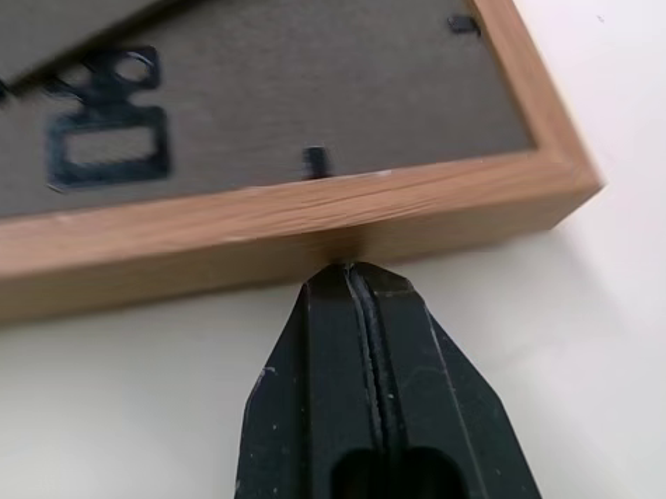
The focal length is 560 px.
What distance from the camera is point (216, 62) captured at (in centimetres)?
10.4

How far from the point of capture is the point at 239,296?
10.2 centimetres

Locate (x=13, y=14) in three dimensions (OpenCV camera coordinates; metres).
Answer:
(-0.060, -0.044, 0.098)

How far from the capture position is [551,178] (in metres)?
0.097

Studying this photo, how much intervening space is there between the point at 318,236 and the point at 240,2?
0.183 ft

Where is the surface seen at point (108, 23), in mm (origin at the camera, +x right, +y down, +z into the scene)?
(-42, -43, 100)

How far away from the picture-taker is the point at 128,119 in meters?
0.096

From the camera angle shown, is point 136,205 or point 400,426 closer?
point 400,426

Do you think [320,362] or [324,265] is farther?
[324,265]

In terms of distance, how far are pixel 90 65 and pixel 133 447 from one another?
0.070 meters

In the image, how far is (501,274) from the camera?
4.59 inches

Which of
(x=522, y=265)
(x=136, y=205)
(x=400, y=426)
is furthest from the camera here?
(x=522, y=265)

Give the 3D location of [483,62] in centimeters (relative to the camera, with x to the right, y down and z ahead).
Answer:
(3.0, -3.7, 11.1)

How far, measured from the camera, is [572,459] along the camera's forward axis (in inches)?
4.02

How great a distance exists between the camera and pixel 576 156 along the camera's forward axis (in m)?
0.100

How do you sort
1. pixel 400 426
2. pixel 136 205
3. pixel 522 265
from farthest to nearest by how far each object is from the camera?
pixel 522 265 → pixel 136 205 → pixel 400 426

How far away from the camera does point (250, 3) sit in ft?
0.361

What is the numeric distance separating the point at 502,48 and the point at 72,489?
0.112 metres

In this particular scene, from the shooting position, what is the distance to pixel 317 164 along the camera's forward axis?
0.314ft

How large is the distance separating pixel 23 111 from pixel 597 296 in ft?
0.383

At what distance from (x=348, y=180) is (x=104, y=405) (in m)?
0.057
